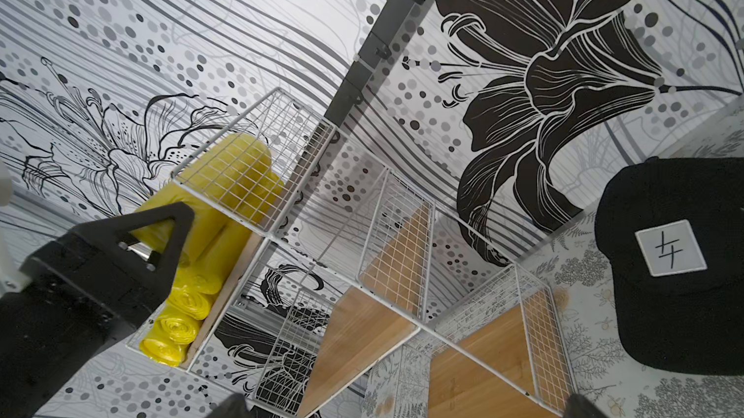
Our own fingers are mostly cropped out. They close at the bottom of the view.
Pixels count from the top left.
How far do the arm's fingertips sit from the black cap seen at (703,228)?
Answer: The distance separating the black cap from the fingertips is 36.5 centimeters.
Relative to where the hand is now, is the yellow roll seen at (175,322) left or right?
Answer: With the gripper as reference, the yellow roll seen at (175,322) sits to the left.
